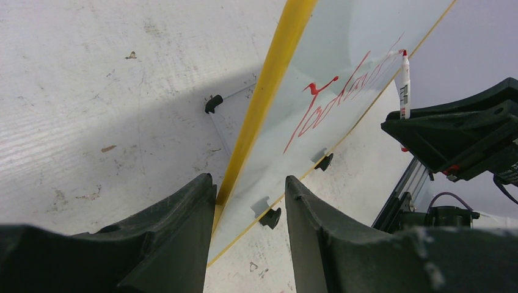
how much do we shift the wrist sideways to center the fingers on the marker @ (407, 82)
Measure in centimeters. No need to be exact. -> right by 16cm
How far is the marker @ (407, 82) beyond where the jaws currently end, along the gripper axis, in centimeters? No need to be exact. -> 16cm
